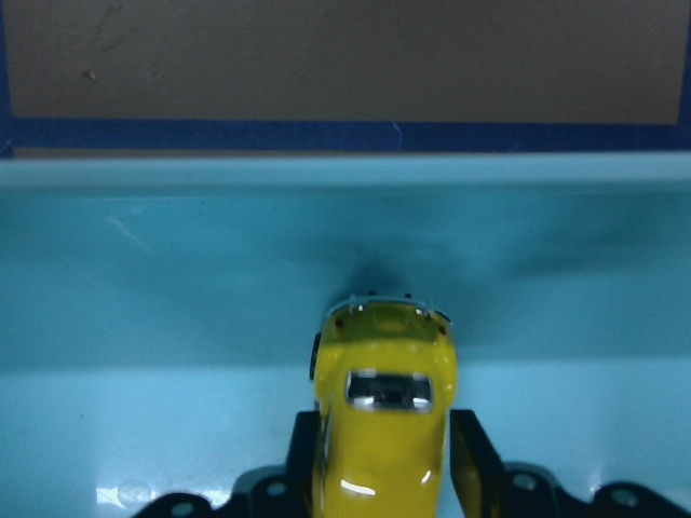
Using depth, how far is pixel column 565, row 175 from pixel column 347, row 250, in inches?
3.2 in

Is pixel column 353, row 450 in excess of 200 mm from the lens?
no

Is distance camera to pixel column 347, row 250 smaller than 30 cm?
yes

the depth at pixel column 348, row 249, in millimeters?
175 mm

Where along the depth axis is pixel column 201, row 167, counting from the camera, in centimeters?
17.0 cm

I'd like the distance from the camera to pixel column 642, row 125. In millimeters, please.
174 mm

